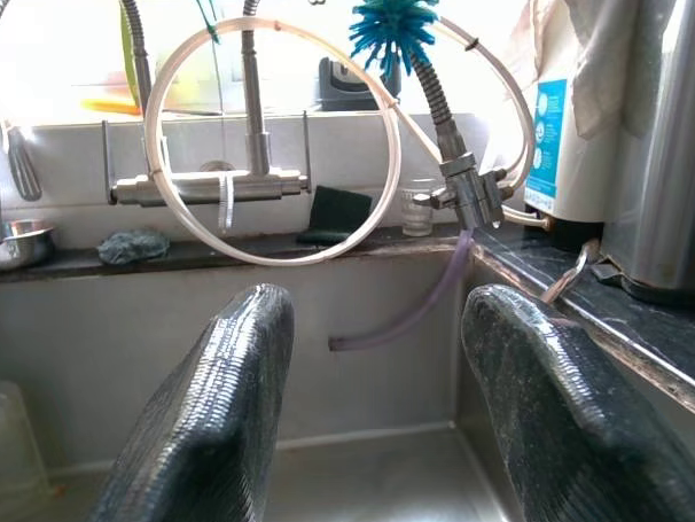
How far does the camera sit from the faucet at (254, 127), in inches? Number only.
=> 17
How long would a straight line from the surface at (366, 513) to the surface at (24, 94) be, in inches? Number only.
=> 22
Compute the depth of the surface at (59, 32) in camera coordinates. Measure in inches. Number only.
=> 19
